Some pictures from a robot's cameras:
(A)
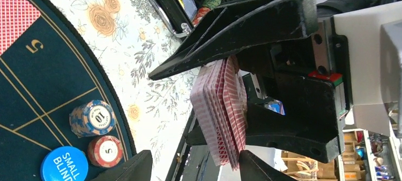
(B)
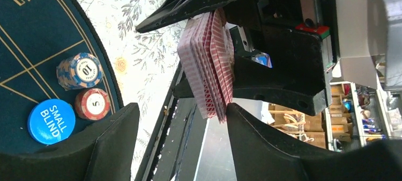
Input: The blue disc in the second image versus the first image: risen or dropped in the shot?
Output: risen
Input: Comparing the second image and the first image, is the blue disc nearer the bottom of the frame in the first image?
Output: yes
